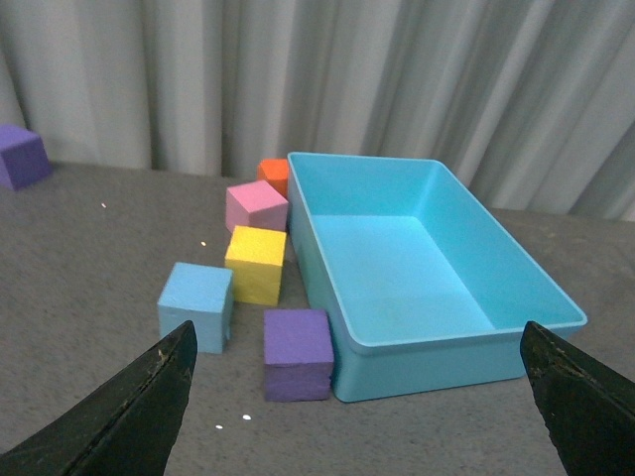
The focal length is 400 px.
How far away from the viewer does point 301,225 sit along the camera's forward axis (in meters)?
0.465

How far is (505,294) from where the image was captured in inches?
18.01

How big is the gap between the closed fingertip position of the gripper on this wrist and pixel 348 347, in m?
0.229

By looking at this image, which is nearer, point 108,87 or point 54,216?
point 54,216

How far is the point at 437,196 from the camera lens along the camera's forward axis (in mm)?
596

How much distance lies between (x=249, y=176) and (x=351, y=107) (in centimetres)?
21.5

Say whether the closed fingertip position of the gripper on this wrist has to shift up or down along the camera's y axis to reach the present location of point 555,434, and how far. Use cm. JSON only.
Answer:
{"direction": "down", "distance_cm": 2.0}

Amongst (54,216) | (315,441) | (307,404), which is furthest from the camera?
(54,216)

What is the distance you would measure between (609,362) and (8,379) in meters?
0.625

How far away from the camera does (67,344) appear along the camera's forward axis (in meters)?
0.366

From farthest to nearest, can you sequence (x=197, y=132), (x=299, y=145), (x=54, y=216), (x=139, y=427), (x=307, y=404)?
(x=299, y=145)
(x=197, y=132)
(x=54, y=216)
(x=307, y=404)
(x=139, y=427)

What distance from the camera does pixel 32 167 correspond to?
0.542 m

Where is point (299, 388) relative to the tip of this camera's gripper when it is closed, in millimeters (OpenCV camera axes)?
(-25, 106, 246)

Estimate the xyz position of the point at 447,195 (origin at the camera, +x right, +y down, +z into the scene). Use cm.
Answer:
(18.7, -6.8, 56.9)

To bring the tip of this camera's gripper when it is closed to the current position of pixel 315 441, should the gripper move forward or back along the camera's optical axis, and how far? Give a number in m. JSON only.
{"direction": "forward", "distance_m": 0.233}

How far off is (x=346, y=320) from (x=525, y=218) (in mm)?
543

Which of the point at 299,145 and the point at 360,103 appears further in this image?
the point at 299,145

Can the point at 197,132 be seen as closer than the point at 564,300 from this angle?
No

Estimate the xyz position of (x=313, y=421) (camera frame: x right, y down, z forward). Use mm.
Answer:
(-5, 158, 346)

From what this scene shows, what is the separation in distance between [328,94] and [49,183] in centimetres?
44.4

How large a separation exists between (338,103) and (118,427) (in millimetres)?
645

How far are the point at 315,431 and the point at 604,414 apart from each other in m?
0.302

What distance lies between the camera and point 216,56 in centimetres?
54.7

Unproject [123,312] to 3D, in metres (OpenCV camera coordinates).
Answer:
(-0.200, 0.072, 0.405)

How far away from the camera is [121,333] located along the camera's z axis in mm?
385

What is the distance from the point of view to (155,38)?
0.554 meters

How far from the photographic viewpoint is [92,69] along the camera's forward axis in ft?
1.744
